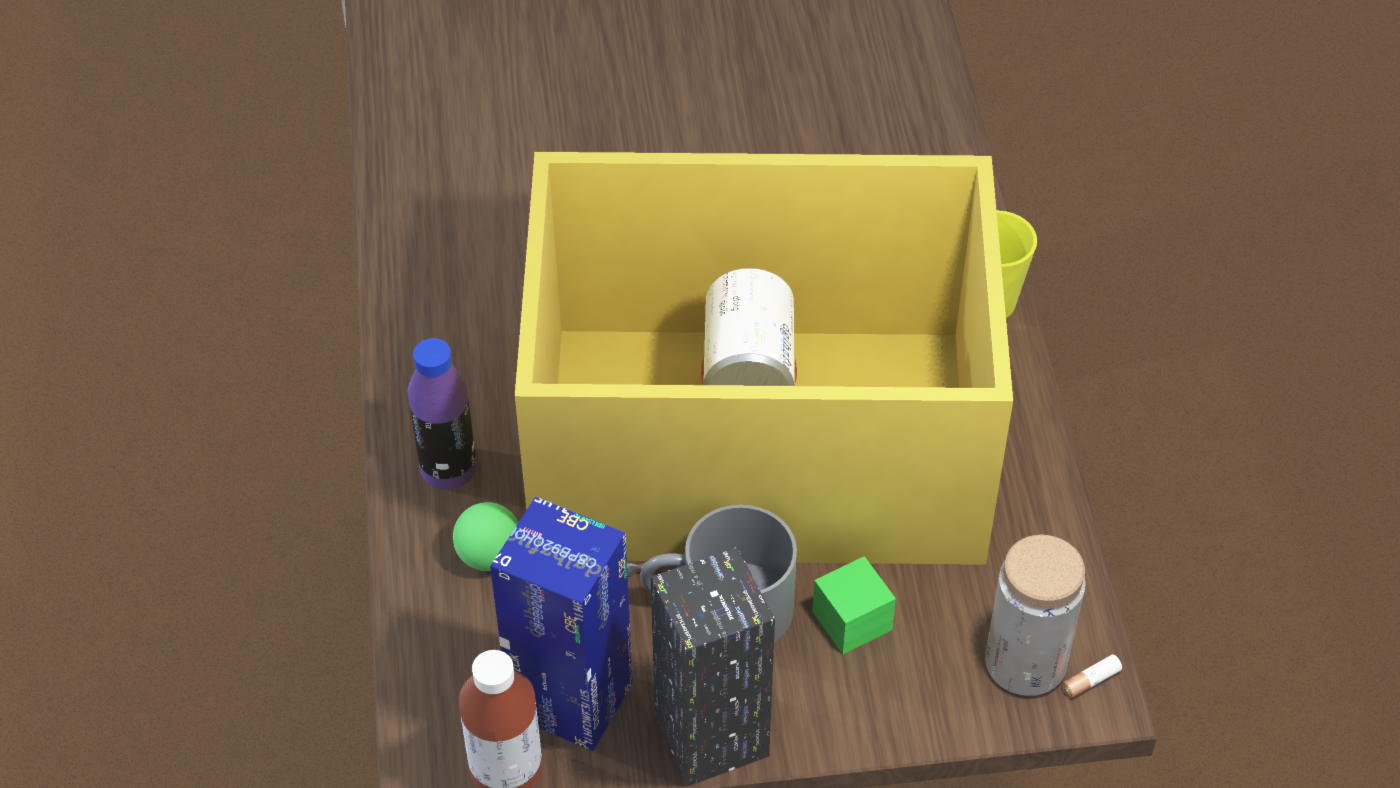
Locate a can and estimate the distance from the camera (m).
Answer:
(749,330), 1.890 m

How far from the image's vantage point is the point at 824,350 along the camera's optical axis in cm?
208.9

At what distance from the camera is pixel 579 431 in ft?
5.951

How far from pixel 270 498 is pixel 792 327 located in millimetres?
1366

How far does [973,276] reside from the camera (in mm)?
1952

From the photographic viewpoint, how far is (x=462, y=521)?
6.287 ft

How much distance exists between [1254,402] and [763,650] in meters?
1.679

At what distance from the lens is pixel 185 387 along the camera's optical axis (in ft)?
10.615

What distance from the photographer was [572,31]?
7.724 feet

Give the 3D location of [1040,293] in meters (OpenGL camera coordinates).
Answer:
(0.488, 0.144, -3.340)

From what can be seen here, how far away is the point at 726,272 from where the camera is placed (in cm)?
203.9

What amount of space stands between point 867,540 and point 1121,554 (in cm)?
121.0

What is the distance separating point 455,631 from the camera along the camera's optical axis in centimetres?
190.8

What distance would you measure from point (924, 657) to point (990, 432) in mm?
207

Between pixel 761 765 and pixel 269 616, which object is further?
pixel 269 616

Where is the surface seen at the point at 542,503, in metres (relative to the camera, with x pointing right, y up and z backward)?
(-0.117, -0.081, -1.727)

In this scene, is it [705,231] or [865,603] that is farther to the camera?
[705,231]

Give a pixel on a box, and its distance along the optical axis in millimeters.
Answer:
(566, 617), 1698 millimeters

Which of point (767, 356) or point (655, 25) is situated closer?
point (767, 356)
